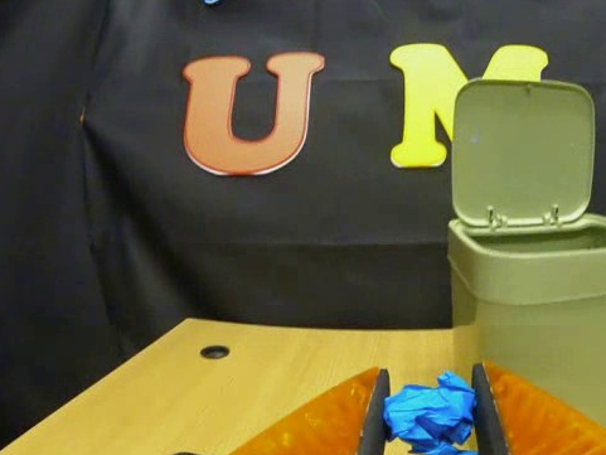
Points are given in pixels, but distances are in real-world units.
| straight-line distance the point at (258, 30) to the point at (124, 221) | 53.9 centimeters. |
| the tabletop @ (161, 402) distance to camera | 49.2 centimeters. |
| sensor-to-point at (420, 72) distance | 71.0 centimeters. |
| the point at (209, 172) distance from viewpoint | 80.6 centimeters. |
| camera range to the point at (148, 5) | 76.8 centimeters. |
